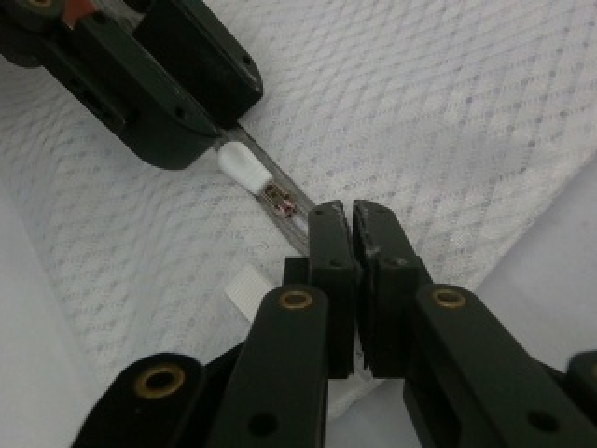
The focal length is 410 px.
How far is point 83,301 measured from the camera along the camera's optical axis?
12.9 centimetres

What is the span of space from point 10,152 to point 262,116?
0.102 m

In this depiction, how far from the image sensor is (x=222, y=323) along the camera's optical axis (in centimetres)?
10.0

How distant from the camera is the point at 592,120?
11.4 centimetres

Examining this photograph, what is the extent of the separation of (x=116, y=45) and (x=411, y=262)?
8.5 centimetres

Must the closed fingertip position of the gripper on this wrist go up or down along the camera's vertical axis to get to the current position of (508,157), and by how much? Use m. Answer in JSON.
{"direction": "up", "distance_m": 0.026}

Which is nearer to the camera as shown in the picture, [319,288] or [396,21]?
[319,288]

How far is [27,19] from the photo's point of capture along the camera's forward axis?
9.4cm

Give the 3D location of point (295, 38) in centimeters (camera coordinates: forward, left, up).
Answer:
(15.7, 0.1, 7.2)

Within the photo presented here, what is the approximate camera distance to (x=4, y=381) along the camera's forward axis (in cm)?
12.6

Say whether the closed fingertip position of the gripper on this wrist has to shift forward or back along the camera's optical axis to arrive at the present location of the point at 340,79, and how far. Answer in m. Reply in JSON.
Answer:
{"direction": "forward", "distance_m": 0.031}

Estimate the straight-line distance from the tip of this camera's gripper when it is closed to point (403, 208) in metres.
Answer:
0.019

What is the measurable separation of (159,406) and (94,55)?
8.6 centimetres

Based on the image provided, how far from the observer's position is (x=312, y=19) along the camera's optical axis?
0.159m

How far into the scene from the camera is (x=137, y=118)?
0.108 metres

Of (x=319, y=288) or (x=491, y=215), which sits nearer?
(x=319, y=288)

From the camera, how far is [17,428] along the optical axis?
119 mm

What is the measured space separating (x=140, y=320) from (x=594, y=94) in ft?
0.494

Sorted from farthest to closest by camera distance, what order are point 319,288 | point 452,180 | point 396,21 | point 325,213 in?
1. point 396,21
2. point 452,180
3. point 325,213
4. point 319,288

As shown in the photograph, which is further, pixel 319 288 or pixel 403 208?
pixel 403 208

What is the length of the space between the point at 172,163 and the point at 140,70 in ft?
0.082

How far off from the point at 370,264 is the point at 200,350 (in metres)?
0.049

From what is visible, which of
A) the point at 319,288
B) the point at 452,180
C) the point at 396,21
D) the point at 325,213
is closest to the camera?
the point at 319,288

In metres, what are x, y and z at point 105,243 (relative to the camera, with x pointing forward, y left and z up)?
(0.136, 0.063, -0.006)

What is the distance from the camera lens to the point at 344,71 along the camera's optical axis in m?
0.144

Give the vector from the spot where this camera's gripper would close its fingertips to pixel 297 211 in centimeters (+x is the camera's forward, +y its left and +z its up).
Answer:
(1.0, 1.6, 1.0)

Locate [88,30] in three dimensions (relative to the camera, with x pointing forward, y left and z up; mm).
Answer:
(96, 48, 45)
